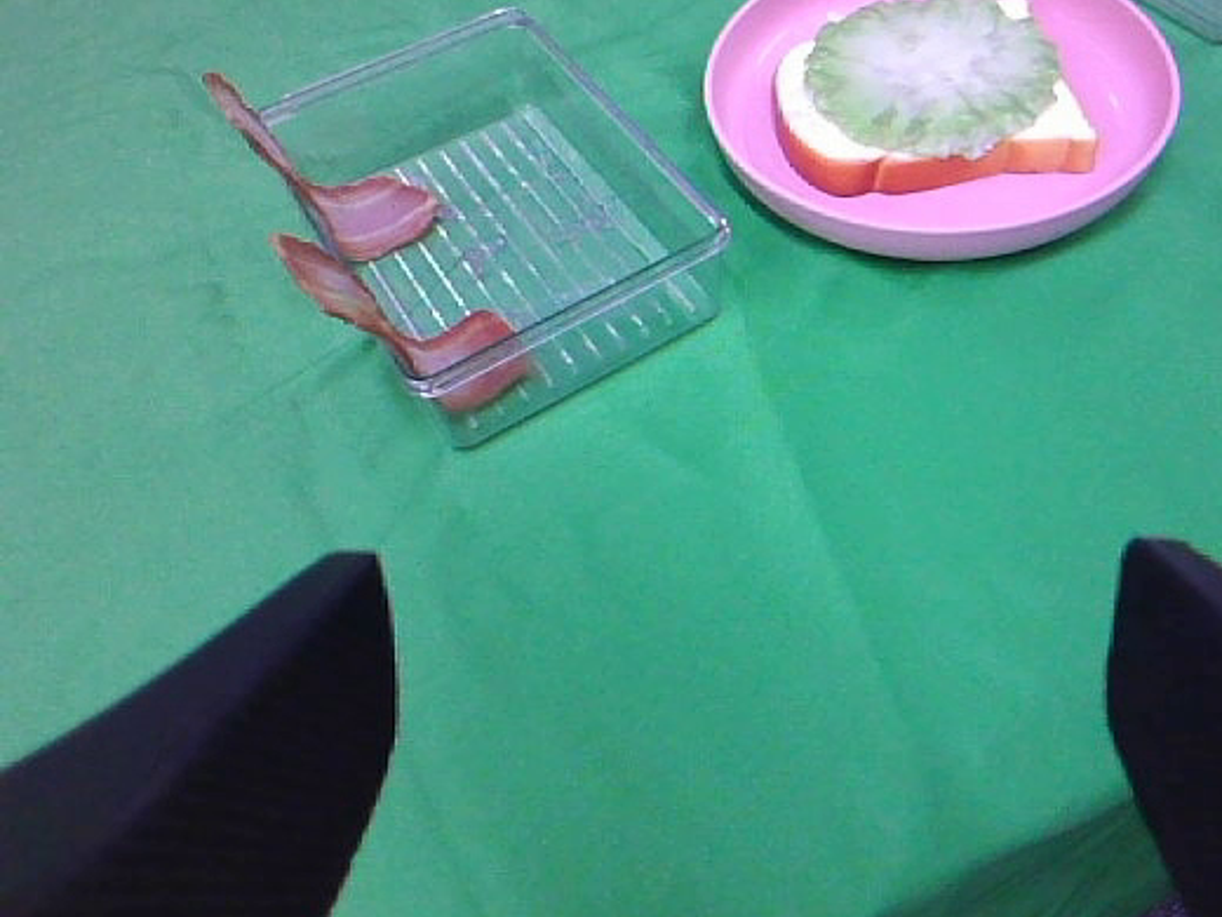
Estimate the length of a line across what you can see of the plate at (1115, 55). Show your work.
Real size ≈ 20.7 cm
Edge pixels: (706, 99), (1178, 99)
Apparent size = 1178 - 706 = 472 px
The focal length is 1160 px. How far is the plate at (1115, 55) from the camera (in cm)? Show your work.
Depth = focal length × real size / apparent size = 1160 × 20.7 / 472 = 50.9 cm
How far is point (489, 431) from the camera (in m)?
0.44
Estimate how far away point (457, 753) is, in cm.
36.7
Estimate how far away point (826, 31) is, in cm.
55.4
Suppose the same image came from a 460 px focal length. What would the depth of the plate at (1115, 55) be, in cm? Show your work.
Depth = focal length × real size / apparent size = 460 × 20.7 / 472 = 20.2 cm
